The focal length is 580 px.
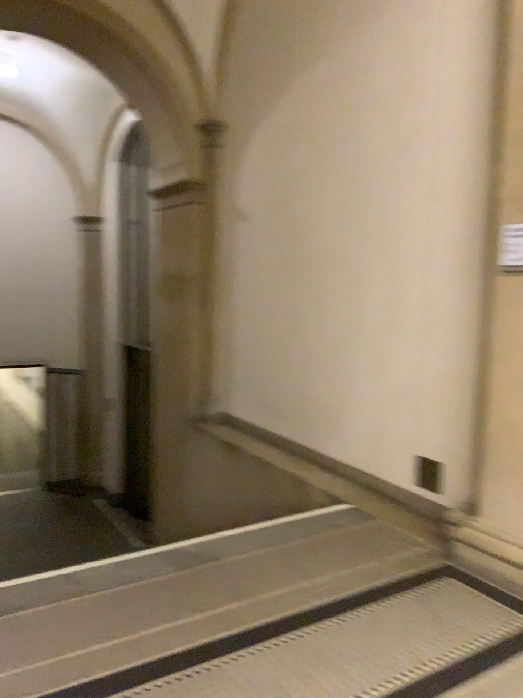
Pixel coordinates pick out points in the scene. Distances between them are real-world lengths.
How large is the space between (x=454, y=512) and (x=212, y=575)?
58.3 inches

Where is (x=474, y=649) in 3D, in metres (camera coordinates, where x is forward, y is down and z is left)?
(2.40, 1.25, -0.87)

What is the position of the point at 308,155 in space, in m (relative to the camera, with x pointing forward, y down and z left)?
(4.91, -1.62, -0.38)

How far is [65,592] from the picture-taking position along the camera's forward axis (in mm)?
2775

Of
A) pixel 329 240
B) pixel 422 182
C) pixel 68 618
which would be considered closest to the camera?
pixel 68 618

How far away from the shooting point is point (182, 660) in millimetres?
2289

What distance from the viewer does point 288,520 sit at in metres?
3.65

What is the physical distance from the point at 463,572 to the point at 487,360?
1.15m

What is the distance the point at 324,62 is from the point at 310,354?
2.39 metres

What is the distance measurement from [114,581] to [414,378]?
7.34 ft

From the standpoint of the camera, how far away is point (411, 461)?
3955 millimetres

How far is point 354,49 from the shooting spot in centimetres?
437

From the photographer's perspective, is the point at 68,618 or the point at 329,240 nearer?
the point at 68,618

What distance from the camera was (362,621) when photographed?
8.49 feet

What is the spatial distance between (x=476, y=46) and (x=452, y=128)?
0.46 m

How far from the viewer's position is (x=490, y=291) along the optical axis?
3.23 meters

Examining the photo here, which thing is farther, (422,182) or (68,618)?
(422,182)

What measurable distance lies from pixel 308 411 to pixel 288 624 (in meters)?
2.51

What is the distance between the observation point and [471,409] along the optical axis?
3.51 metres

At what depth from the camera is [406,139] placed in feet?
12.8

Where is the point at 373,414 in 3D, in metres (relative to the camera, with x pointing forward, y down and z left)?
(4.27, 0.50, -0.81)

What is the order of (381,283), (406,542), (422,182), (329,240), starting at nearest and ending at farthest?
1. (406,542)
2. (422,182)
3. (381,283)
4. (329,240)

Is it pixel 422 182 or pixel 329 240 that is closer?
pixel 422 182
